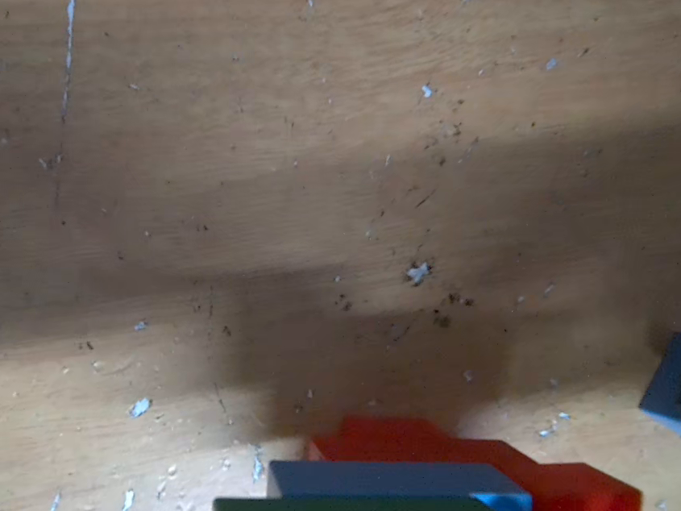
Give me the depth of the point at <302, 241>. Somewhere near 180 mm.
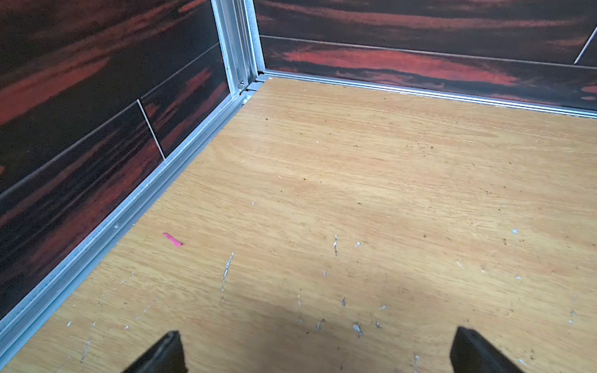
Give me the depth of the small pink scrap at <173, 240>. Somewhere near 244 mm.
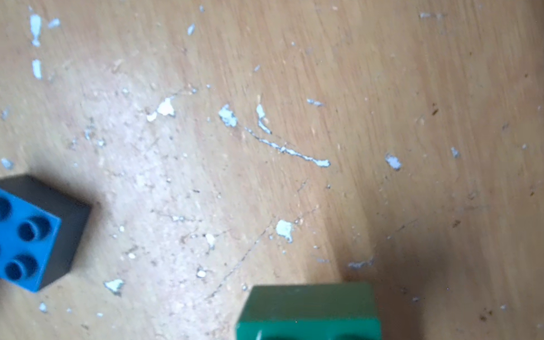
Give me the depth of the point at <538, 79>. Somewhere near 138 mm.
